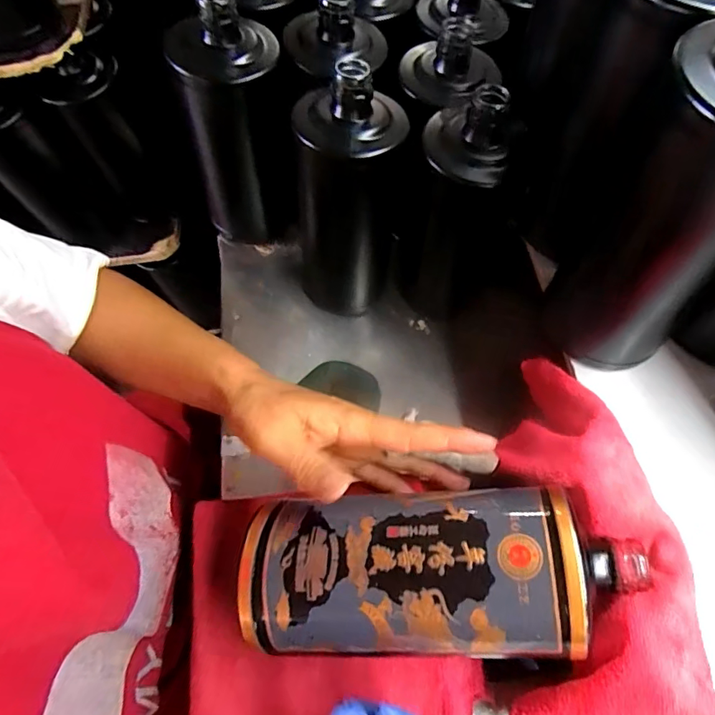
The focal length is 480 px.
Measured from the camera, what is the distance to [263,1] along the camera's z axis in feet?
1.284

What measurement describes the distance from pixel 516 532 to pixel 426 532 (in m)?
0.042

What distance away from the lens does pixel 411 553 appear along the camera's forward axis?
0.731ft

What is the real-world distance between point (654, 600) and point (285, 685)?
0.206 m

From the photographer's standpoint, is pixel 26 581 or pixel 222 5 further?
pixel 222 5

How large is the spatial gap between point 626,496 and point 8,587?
0.865 feet

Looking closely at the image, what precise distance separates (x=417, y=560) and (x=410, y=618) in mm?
25

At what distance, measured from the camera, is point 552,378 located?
0.998 feet

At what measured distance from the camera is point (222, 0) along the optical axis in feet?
1.086

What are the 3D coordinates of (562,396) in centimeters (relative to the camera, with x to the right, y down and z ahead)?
(13.0, 2.5, 29.2)

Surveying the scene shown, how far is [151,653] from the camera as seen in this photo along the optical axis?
31.8cm

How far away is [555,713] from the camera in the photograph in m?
0.225

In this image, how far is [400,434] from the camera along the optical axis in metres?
0.256

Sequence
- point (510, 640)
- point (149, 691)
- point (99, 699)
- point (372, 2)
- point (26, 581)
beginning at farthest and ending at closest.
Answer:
point (372, 2) > point (149, 691) > point (99, 699) > point (510, 640) > point (26, 581)

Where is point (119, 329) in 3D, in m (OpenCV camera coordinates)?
(-0.158, -0.018, 0.339)

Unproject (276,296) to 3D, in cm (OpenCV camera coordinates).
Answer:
(-7.4, -5.6, 46.1)

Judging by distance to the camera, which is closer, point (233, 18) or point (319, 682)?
point (319, 682)

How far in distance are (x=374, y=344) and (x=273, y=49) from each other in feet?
0.793

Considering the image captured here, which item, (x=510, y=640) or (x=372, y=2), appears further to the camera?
(x=372, y=2)

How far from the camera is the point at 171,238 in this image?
60.5 centimetres

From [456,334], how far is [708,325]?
0.673 ft

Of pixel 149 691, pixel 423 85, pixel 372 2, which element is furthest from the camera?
pixel 372 2

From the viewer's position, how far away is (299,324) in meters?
0.443
